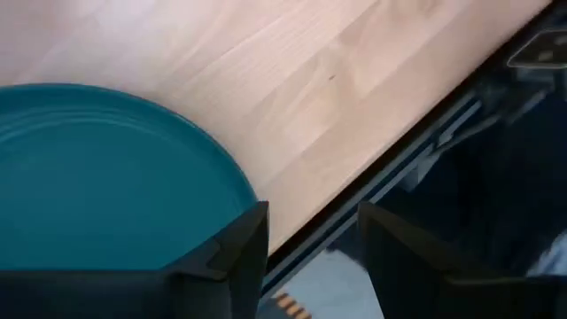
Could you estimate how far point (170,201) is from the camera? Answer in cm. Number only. 18.8
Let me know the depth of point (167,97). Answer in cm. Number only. 17.9
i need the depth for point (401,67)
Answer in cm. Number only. 21.0
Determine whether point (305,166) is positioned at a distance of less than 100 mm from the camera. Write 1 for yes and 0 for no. 0
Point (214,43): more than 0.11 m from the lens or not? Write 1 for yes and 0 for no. 1
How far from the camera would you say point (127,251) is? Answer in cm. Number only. 18.9
